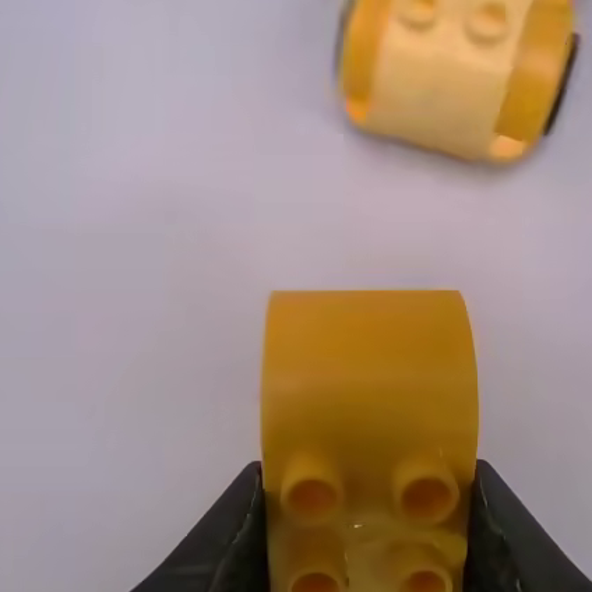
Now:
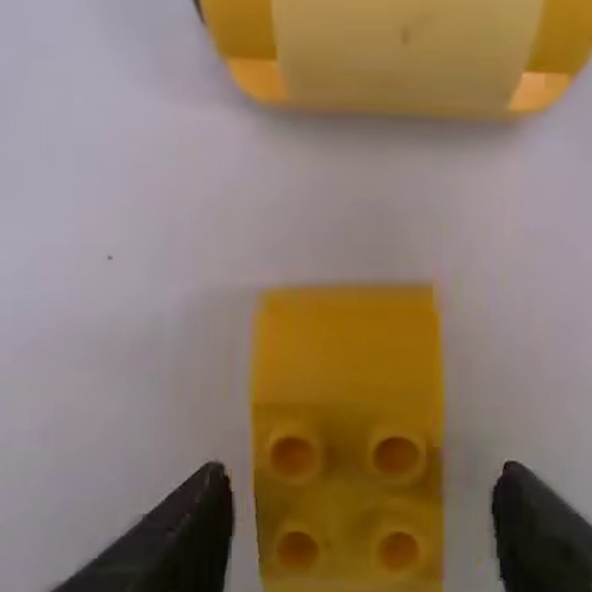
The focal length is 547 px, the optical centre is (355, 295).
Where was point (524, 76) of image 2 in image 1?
[499, 137]
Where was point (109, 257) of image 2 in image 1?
[245, 198]
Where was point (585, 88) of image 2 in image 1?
[553, 158]
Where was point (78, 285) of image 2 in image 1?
[223, 210]
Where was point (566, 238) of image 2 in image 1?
[524, 246]
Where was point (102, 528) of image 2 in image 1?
[191, 367]
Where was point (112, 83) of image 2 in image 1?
[275, 99]
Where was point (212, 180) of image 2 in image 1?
[318, 166]
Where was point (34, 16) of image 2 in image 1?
[243, 54]
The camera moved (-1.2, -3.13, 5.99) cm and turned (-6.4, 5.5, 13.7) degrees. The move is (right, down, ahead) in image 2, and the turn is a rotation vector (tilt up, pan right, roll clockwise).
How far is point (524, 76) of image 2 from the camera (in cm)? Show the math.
Match in image 1: (499, 137)
Lens distortion: small
Corrected for the turn = (499, 137) rotated by (6.4, -5.5, -13.7) degrees = (400, 48)
Disparity in x = 400 − 524 = -124 px
Pixels from centre = 400 − 355 = 45 px
Depth = (focal length × move right − pixels from centre × move ahead) ÷ disparity = (547 × (-1.2) − 45 × 5.99) ÷ (-124) = (-656.4 − 269.55) ÷ (-124) = -925.95 ÷ (-124) = 7.5 cm
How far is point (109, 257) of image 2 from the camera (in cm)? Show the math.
Match in image 1: (245, 198)
Lens distortion: small
Corrected for the turn = (245, 198) rotated by (6.4, -5.5, -13.7) degrees = (158, 168)
Disparity in y = 168 − 257 = -89 px
Pixels from centre = 168 − 295 = -127 px
Depth = (focal length × move down − pixels from centre × move ahead) ÷ disparity = (547 × (-3.13) − (-127) × 5.99) ÷ (-89) = (-1712.11 − (-760.73)) ÷ (-89) = -951.38 ÷ (-89) = 10.7 cm
